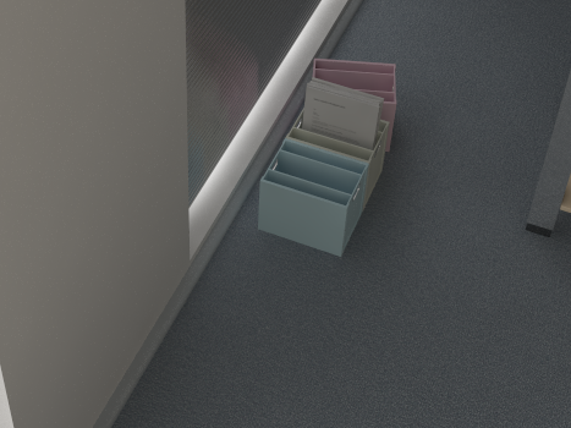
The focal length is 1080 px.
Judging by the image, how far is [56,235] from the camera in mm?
2032

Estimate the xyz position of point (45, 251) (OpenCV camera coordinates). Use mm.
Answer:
(-447, 70, 2009)

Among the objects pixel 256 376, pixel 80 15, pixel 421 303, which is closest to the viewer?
pixel 80 15

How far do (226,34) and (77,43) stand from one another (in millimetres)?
1011

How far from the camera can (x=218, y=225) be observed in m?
3.03

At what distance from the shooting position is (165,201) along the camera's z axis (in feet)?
8.43

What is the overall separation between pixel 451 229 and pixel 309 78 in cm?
72

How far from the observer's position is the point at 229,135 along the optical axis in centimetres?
313

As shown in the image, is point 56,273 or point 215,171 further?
point 215,171

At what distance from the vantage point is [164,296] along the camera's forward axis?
2.79 metres

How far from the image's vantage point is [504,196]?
3.20 meters

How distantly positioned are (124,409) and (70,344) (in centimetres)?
43

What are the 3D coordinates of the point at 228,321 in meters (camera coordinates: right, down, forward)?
(-0.15, 0.28, 2.84)

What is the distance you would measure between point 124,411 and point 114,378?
0.09m

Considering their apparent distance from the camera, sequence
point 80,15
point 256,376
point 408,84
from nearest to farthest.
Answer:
point 80,15 → point 256,376 → point 408,84

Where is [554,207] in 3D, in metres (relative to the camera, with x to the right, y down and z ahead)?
(0.72, -0.02, 3.02)

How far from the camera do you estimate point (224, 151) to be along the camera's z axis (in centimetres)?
314

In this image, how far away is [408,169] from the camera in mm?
3258

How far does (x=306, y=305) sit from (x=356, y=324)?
140 millimetres

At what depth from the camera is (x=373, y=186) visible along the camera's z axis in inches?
126

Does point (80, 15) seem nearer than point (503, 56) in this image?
Yes

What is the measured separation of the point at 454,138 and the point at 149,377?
1243 millimetres

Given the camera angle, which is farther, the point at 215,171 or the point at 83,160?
the point at 215,171
